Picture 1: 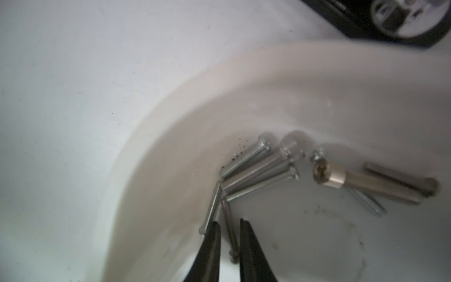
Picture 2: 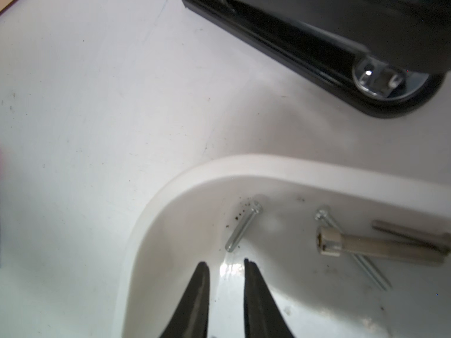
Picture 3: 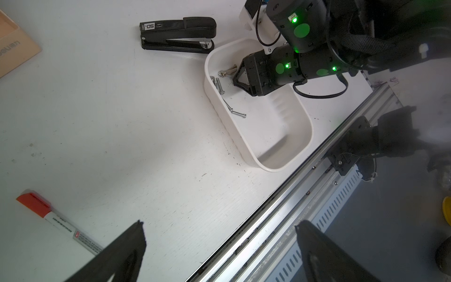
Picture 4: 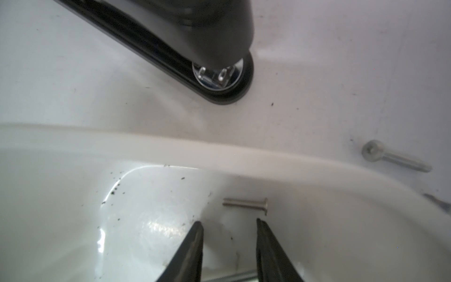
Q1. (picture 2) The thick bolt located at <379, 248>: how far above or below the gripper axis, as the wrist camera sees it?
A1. 1.4 centimetres up

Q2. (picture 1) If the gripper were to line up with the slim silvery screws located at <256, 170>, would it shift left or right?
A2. Right

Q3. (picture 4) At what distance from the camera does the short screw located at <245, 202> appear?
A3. ~9.6 centimetres

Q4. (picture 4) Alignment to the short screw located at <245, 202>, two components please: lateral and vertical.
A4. 1.2 centimetres right / 1.3 centimetres up

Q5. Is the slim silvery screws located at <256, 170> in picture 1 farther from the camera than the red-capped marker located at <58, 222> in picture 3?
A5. No

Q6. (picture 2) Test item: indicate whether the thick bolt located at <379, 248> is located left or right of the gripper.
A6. Right

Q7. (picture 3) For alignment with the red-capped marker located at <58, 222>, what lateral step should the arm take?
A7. 23.6 centimetres left

